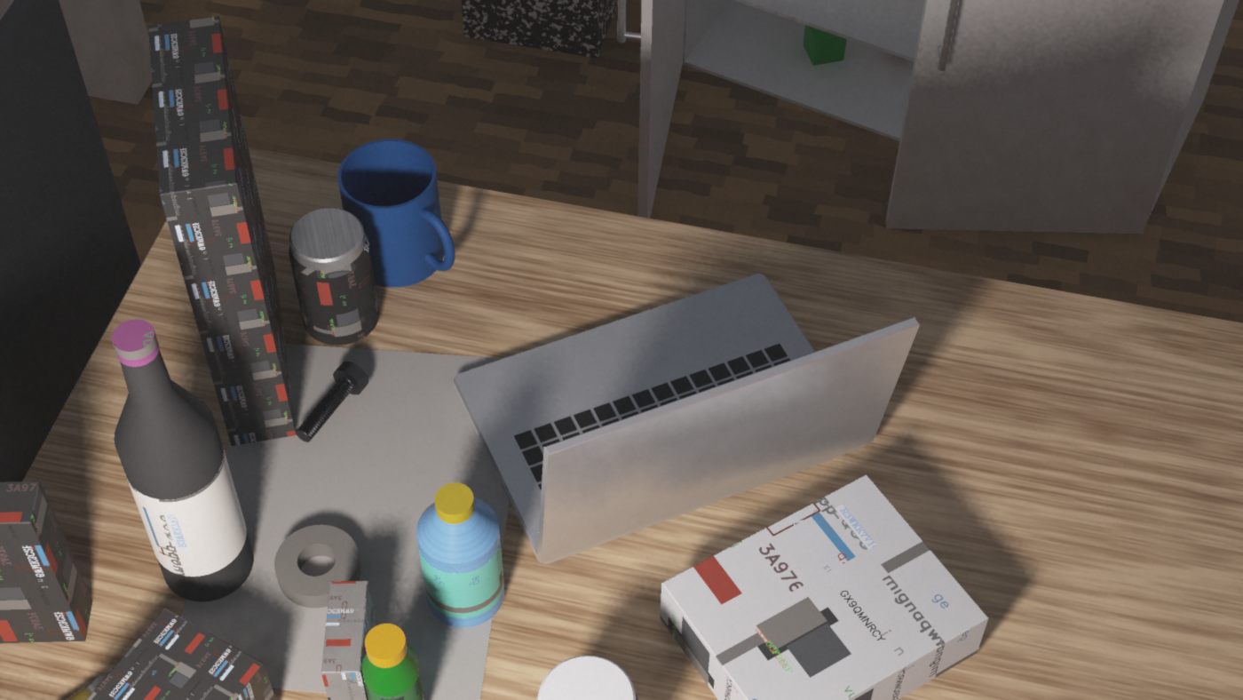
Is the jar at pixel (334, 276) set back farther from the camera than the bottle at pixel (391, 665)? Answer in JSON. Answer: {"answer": true}
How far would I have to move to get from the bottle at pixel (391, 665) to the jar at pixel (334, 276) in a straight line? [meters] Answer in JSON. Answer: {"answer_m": 0.40}
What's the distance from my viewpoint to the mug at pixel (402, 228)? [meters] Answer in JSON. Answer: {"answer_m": 1.61}
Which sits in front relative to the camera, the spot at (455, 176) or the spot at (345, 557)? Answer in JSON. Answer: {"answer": "spot at (345, 557)"}
